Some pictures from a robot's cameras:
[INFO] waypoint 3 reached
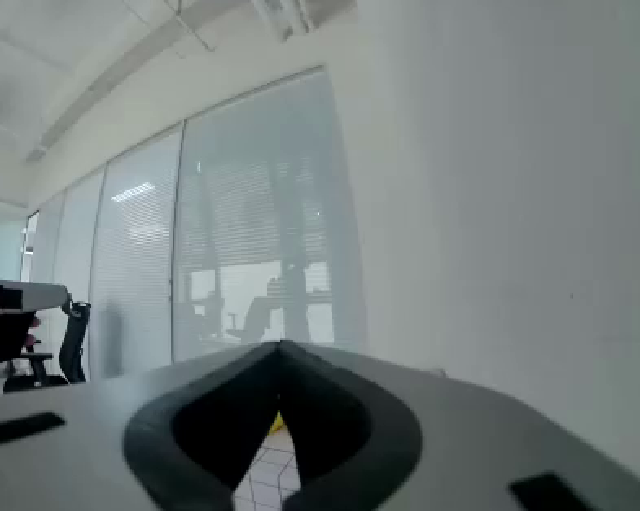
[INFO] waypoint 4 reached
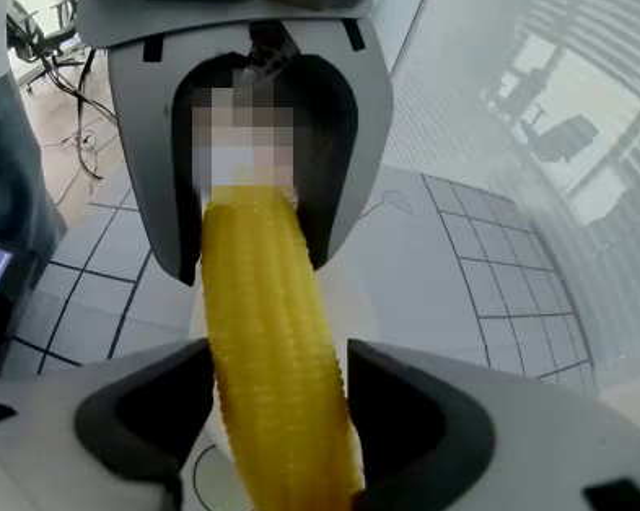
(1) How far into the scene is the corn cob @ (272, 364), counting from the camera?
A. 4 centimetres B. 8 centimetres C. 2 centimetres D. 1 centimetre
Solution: B. 8 centimetres
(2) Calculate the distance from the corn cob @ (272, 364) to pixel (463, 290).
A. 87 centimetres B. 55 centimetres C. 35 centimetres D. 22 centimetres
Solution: D. 22 centimetres
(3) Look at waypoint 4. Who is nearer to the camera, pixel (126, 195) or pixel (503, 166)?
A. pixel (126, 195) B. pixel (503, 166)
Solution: A. pixel (126, 195)
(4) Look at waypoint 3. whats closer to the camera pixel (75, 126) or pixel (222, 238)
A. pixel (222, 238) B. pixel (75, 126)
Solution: A. pixel (222, 238)
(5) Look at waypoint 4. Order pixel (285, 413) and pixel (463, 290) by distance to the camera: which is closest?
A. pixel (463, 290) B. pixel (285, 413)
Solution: B. pixel (285, 413)
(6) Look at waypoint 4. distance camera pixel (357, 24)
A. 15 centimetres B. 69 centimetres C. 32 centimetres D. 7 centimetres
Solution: D. 7 centimetres
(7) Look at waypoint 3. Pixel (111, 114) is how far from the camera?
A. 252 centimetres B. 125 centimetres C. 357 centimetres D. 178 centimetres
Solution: D. 178 centimetres
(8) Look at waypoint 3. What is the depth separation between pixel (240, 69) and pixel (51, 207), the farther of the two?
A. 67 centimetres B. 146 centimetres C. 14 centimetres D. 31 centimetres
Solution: A. 67 centimetres
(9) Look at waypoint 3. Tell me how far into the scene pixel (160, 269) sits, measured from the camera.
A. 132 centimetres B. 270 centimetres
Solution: A. 132 centimetres
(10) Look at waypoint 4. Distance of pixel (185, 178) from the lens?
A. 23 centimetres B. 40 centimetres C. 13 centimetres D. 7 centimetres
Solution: D. 7 centimetres
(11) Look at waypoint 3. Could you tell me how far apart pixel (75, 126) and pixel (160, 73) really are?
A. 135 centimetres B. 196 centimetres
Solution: B. 196 centimetres
